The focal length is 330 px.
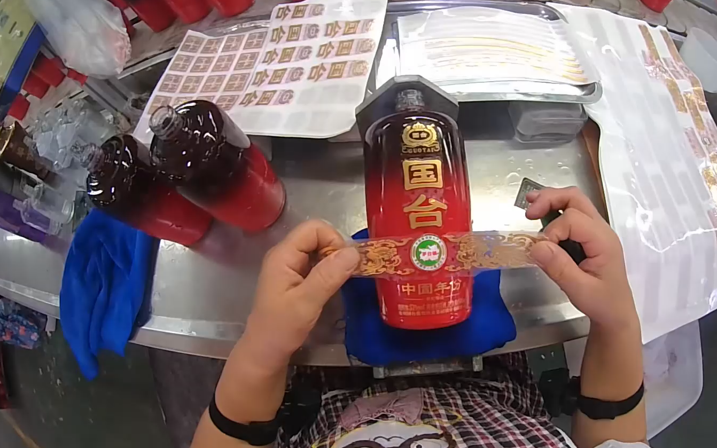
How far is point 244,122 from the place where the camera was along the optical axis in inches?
13.62

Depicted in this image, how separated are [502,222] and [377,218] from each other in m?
0.170

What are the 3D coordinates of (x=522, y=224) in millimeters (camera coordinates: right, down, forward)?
(181, 2, 335)

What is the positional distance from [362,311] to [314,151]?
0.205 metres

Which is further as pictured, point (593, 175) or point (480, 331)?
point (593, 175)

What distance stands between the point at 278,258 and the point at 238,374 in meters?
0.107

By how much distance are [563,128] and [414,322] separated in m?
0.290

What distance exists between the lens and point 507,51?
34.3 cm

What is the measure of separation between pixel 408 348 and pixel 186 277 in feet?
0.948

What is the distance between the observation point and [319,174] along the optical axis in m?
0.388

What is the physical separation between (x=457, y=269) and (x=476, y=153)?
0.636 feet

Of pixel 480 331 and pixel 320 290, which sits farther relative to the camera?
pixel 480 331

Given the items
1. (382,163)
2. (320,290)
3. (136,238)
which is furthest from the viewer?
(136,238)

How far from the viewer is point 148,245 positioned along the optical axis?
0.391 meters

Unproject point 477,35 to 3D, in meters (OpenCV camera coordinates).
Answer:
(0.152, -0.248, 0.359)

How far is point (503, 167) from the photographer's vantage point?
0.355 metres

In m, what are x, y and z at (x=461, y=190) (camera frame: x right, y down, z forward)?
(0.080, -0.026, 0.248)

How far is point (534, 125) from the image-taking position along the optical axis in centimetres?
32.9

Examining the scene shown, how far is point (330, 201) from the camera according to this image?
378mm

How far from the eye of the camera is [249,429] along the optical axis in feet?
0.829

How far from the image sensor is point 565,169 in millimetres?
342

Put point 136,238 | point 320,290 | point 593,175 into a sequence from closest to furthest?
point 320,290
point 593,175
point 136,238

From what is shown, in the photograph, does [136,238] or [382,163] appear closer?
[382,163]
